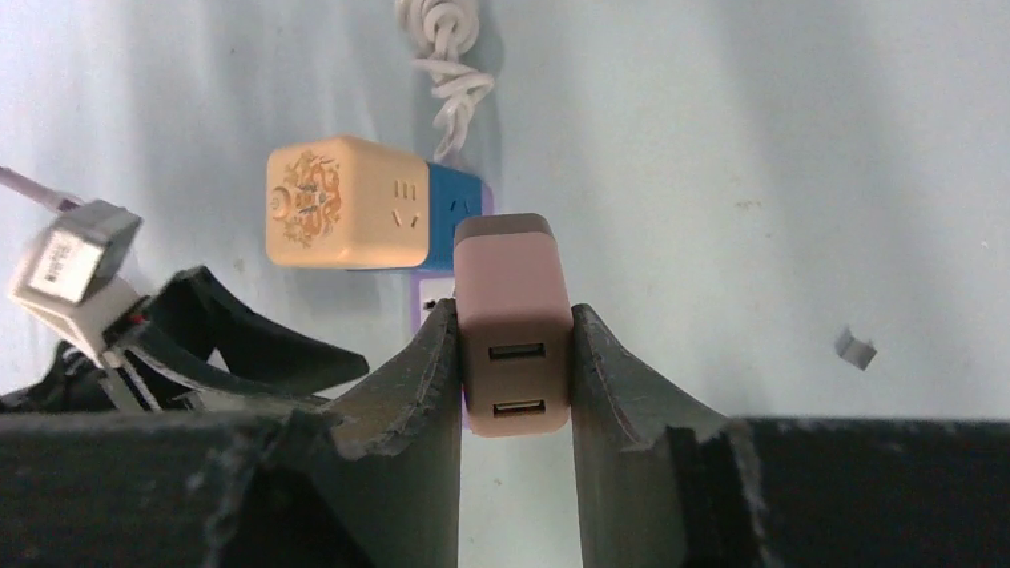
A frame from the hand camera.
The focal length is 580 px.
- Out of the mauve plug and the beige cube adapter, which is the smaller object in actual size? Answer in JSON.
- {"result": "mauve plug"}
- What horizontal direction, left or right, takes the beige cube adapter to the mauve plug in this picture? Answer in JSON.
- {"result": "right"}
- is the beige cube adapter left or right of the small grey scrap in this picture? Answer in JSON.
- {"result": "left"}
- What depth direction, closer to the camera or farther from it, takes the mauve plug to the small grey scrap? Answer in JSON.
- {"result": "farther"}
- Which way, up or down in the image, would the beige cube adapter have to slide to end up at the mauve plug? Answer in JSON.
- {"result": "down"}
